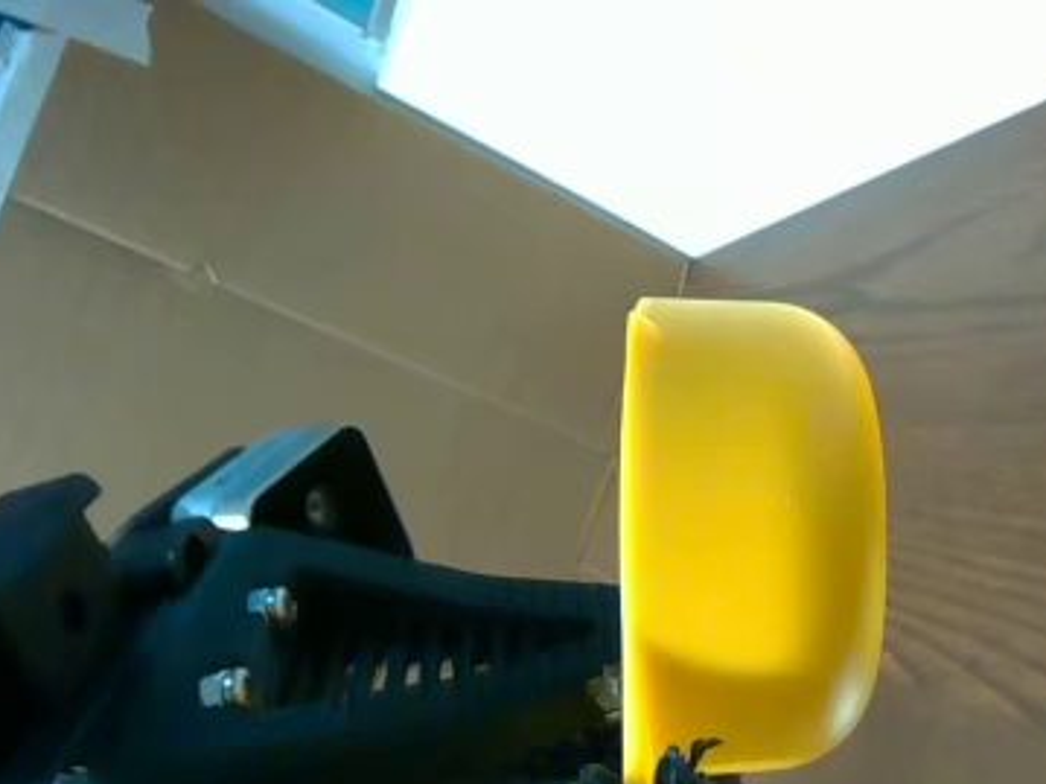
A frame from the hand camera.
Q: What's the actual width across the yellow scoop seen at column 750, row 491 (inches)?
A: 1.2 in
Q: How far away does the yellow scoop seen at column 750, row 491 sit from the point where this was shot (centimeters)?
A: 10.4 cm
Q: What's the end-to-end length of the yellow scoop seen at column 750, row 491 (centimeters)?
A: 5.4 cm
